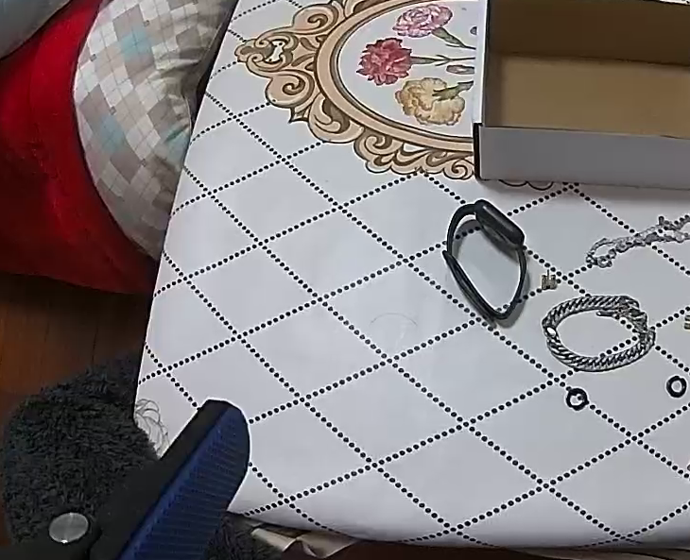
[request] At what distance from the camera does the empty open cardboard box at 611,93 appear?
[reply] 39.3 centimeters
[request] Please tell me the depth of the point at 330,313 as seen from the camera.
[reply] 39.1 centimeters
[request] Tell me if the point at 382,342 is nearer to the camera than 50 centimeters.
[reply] Yes
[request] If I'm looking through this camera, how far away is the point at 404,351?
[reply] 37.2 centimeters
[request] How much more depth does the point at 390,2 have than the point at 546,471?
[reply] 13.7 centimeters
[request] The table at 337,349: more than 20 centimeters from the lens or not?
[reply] Yes
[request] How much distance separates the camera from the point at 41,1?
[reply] 43.9 centimeters
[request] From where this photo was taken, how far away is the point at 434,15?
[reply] 45.2 centimeters
